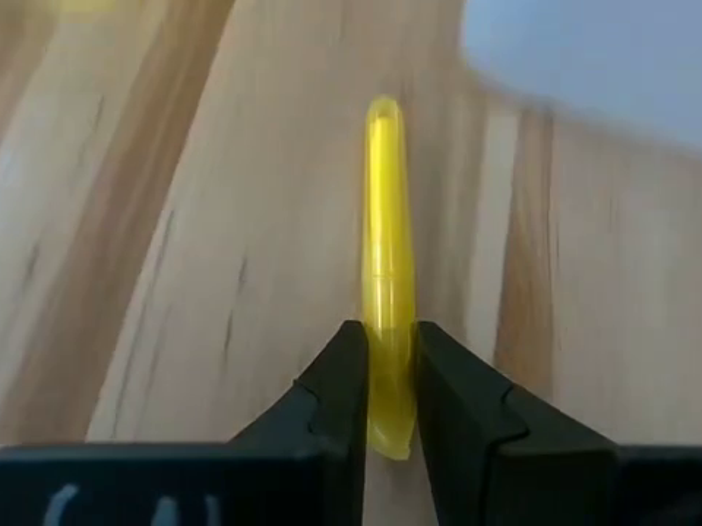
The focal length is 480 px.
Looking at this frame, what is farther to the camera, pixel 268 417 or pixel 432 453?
pixel 432 453

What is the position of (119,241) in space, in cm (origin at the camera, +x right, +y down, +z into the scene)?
(-4.5, -0.4, 9.2)

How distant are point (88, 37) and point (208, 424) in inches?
3.33

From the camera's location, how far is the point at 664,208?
3.94 inches

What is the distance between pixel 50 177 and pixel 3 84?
0.075 ft

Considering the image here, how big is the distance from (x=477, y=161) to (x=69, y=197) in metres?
0.083

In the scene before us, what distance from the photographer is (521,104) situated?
0.104 meters

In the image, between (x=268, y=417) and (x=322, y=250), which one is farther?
(x=322, y=250)

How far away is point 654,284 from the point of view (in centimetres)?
9.7

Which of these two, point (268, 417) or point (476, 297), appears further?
point (476, 297)

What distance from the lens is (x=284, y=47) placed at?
102mm

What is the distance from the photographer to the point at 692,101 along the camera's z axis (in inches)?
4.19

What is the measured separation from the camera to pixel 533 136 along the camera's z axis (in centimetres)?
10.2

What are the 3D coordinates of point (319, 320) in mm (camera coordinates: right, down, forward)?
(-6, 11, 90)

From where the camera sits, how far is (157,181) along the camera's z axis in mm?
95

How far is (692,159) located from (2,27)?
0.494 ft

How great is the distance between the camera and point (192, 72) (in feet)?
0.329
